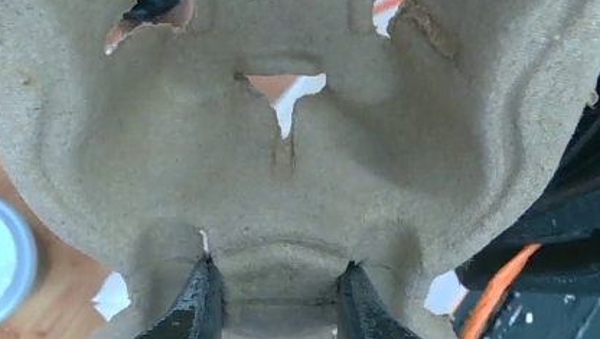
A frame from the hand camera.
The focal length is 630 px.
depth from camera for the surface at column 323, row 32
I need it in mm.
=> 139 mm
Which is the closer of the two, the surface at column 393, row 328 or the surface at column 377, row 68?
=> the surface at column 393, row 328
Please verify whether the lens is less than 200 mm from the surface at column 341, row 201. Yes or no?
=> yes
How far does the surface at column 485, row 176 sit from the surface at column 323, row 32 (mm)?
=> 48 mm
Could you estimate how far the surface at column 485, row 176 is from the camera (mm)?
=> 121 mm
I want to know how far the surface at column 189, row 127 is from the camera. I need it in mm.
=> 139 mm
